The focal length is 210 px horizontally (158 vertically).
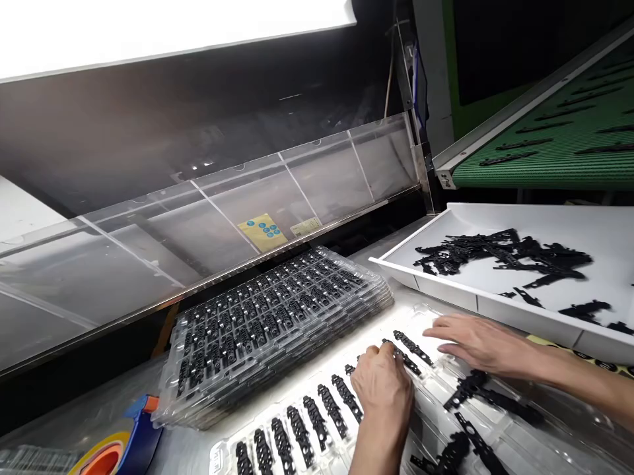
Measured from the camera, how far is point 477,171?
444mm

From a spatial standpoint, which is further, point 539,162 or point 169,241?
point 169,241

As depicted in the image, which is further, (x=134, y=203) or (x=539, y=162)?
(x=134, y=203)

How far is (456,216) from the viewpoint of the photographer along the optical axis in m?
0.635

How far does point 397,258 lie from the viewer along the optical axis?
0.563m

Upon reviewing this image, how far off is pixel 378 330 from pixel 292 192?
0.496 meters

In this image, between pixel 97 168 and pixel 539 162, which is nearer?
pixel 539 162

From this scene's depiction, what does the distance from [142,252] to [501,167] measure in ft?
2.714

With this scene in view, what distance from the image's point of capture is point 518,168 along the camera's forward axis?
377 mm

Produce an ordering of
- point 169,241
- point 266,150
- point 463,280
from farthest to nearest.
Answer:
point 266,150, point 169,241, point 463,280

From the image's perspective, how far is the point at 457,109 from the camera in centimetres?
70.2

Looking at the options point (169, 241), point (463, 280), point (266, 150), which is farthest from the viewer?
point (266, 150)

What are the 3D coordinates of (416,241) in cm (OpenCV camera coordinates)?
(30.0, 1.5, 60.5)

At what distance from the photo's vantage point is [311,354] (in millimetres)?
437

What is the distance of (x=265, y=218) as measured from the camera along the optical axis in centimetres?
58.8

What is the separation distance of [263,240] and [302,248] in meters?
0.381

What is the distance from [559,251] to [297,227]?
0.642 meters

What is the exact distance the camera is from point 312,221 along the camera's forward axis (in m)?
0.643

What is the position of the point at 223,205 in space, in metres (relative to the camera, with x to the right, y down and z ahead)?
(-0.230, -0.107, 0.536)

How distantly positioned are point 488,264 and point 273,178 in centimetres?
60.5

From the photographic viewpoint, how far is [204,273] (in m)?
0.595

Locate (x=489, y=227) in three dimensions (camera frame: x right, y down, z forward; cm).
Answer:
(51.0, -3.9, 57.9)

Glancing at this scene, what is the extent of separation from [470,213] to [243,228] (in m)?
0.682
